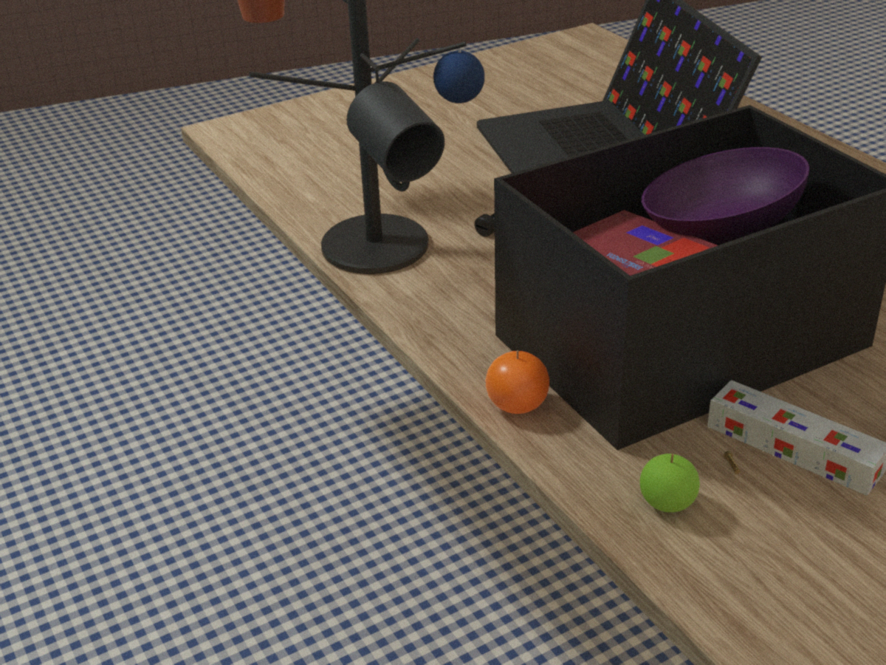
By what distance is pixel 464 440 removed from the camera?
100.46 inches

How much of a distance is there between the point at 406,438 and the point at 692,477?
4.661ft

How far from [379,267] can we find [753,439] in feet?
1.869

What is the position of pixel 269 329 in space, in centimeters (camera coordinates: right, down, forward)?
(-43.3, -0.8, 292.9)

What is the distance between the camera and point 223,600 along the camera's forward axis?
219.2 cm

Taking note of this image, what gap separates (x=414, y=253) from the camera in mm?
1627

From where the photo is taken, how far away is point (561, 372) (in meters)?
1.353

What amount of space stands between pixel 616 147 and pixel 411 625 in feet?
3.503

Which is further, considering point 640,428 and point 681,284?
point 640,428

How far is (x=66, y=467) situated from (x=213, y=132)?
91.1 centimetres

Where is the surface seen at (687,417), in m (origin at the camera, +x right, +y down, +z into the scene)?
(0.275, 0.096, 1.325)

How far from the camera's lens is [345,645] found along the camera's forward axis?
2.094 metres

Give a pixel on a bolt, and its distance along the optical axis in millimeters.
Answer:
(485, 224), 1670 millimeters

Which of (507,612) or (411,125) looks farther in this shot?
(507,612)

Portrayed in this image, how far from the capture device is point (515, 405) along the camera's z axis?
131.8 cm

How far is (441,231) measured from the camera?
1.702 meters

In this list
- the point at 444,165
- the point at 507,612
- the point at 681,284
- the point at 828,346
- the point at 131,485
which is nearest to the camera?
the point at 681,284

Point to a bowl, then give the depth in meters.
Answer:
(727, 193), 1.448 meters

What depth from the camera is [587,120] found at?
197.0 centimetres
